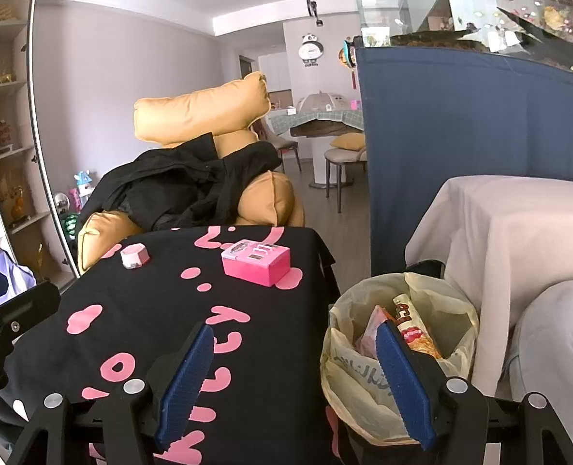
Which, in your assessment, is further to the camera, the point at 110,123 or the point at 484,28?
the point at 110,123

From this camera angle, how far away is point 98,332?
16.20 inches

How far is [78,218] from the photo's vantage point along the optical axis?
90.8 centimetres

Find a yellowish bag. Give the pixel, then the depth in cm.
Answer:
(352, 357), 32.5 cm

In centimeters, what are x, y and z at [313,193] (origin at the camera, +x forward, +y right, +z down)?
(297.7, 26.5, -39.3)

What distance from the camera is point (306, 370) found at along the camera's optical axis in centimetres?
34.5

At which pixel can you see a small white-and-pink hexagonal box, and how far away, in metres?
(135,257), 0.616 metres

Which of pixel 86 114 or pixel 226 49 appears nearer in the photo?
pixel 86 114

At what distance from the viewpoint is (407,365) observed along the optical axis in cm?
8.3

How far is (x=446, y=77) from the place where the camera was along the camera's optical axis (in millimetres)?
469

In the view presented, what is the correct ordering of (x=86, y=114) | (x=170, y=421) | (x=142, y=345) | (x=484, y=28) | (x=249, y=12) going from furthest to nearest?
1. (x=249, y=12)
2. (x=86, y=114)
3. (x=484, y=28)
4. (x=142, y=345)
5. (x=170, y=421)

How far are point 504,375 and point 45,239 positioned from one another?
2507 millimetres

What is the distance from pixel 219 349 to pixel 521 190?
0.520 metres

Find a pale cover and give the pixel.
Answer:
[536, 241]

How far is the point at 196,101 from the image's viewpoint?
4.031 feet

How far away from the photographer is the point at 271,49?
5.039 meters

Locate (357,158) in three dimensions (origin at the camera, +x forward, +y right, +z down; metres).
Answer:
(2.189, 0.533, -0.572)

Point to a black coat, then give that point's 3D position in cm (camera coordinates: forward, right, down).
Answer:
(193, 188), at (96.2, -31.2, -15.1)

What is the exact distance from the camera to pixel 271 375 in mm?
335

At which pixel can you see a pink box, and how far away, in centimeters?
(256, 260), 51.8 centimeters

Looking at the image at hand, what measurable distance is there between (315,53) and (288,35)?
530 millimetres

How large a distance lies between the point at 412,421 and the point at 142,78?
359.8 centimetres
